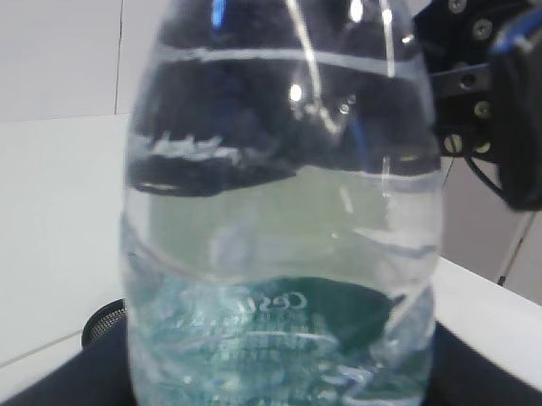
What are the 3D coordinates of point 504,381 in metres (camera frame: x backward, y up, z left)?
(-0.076, -0.028, -0.036)

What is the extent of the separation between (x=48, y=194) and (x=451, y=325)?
0.579 meters

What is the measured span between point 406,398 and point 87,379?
5.6cm

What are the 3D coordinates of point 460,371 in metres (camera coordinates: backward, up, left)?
(-0.078, -0.027, -0.030)

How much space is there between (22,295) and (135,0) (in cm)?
71.3

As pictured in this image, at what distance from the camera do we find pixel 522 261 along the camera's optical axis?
5.502 feet

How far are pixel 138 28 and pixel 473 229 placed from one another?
4.459 ft

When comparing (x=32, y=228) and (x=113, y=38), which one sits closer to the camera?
(x=32, y=228)

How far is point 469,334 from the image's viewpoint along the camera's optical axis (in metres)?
0.579

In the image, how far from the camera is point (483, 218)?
1.722 m

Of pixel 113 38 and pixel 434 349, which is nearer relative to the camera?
pixel 434 349

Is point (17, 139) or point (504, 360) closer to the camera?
point (504, 360)

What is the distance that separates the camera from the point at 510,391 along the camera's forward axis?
0.237 ft

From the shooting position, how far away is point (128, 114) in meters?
1.087

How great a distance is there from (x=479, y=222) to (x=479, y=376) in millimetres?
1809

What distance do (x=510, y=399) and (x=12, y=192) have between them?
727mm

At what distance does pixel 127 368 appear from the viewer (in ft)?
0.254

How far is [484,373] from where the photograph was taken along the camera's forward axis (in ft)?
0.256

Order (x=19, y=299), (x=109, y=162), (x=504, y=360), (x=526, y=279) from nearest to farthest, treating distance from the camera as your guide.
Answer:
(x=19, y=299)
(x=504, y=360)
(x=109, y=162)
(x=526, y=279)

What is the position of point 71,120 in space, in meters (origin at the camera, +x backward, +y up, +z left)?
(-0.989, 0.175, 0.423)

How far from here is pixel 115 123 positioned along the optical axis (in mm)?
1025

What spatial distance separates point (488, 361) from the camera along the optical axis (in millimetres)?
81

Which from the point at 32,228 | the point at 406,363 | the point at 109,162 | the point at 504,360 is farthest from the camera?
the point at 109,162
